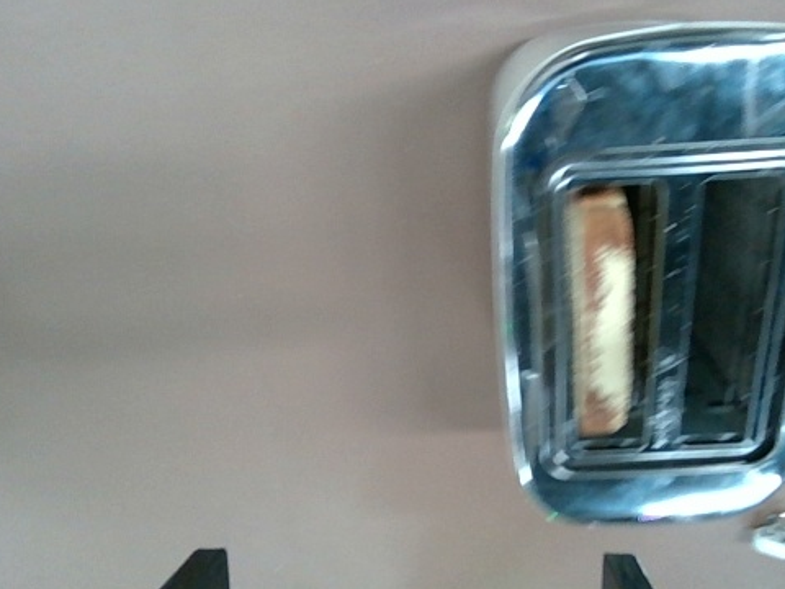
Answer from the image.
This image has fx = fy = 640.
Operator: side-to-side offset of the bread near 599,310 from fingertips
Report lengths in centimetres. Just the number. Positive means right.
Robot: +6.6
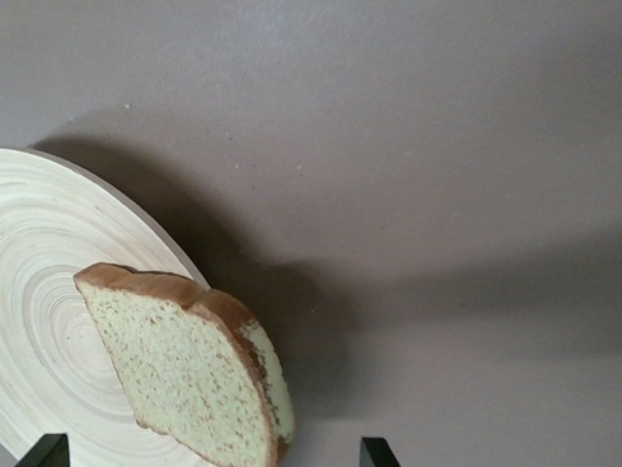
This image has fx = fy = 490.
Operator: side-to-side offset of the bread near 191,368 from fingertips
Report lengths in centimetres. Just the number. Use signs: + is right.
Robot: -1.9
